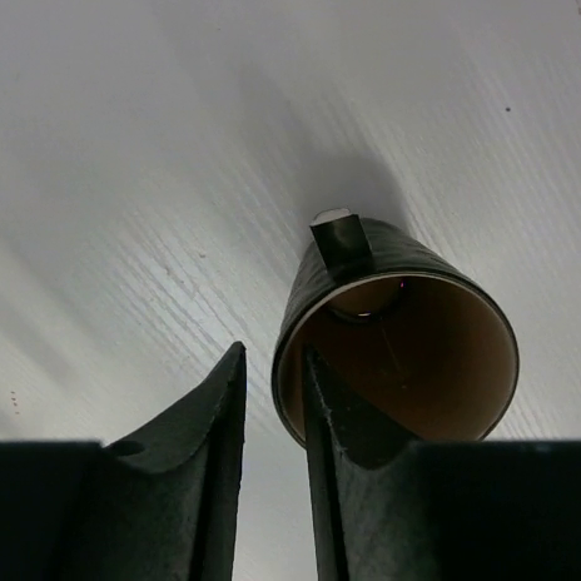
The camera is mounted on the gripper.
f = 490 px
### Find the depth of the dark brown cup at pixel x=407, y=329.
18.6 cm

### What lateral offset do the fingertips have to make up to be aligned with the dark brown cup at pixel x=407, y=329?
right 5.1 cm

